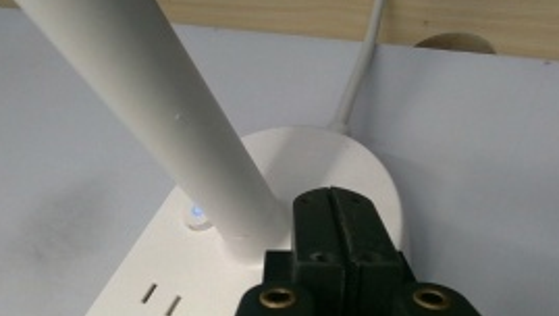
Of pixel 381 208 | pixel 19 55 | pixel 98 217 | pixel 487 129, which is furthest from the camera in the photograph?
pixel 19 55

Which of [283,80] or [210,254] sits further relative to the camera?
[283,80]

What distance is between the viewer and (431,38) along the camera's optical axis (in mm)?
266

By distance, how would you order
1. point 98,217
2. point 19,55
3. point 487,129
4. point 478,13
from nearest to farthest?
point 487,129
point 98,217
point 478,13
point 19,55

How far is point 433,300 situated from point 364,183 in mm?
92

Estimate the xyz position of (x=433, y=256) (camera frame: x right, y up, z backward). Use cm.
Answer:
(5.7, -3.7, -16.5)

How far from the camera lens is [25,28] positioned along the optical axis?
1.343 ft

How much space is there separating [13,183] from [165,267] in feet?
0.55

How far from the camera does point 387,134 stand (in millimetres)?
206

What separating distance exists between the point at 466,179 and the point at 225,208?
102mm

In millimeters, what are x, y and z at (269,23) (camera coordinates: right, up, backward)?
(-7, 93, -323)

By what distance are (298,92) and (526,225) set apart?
0.13 m

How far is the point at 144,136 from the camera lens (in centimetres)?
10.7

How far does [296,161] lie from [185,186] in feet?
0.20

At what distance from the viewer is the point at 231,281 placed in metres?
0.15

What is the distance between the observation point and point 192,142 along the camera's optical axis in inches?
4.35

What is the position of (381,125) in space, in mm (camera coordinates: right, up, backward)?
(47, 15, -211)

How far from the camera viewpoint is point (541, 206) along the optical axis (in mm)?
163

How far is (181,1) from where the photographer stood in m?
0.38

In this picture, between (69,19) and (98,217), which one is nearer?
(69,19)

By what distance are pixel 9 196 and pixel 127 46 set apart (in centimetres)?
23.0

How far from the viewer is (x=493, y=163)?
180 mm

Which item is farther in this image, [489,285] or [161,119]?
[489,285]
